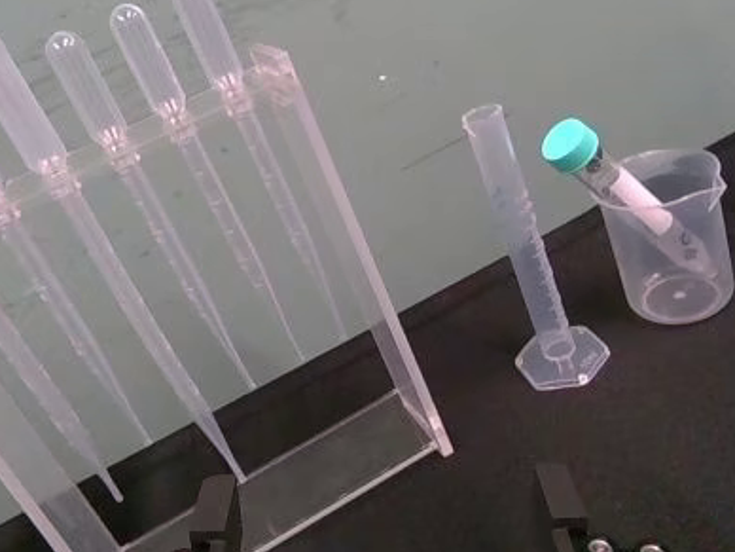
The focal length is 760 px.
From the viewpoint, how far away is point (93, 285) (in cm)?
59.8

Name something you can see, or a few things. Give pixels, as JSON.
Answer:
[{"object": "beaker", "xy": [671, 251]}]

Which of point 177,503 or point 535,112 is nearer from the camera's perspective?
point 177,503

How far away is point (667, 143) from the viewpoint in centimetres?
73.8

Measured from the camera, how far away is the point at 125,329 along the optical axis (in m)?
0.621

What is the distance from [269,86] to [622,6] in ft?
1.649

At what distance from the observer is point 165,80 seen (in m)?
0.267

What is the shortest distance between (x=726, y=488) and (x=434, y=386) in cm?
14.0

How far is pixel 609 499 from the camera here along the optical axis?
27.3cm

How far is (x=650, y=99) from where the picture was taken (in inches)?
28.15

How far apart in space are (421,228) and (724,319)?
385mm

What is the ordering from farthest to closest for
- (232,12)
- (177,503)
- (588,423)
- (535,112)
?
(535,112)
(232,12)
(177,503)
(588,423)

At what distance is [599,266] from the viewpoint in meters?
0.389

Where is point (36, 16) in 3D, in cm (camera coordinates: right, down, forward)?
(-23.9, -18.8, 52.5)

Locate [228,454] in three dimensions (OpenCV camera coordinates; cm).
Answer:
(-5.9, 7.5, 32.5)

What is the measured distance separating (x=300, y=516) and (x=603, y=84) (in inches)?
20.61

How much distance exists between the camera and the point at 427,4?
2.000 feet

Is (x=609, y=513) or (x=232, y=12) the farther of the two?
(x=232, y=12)
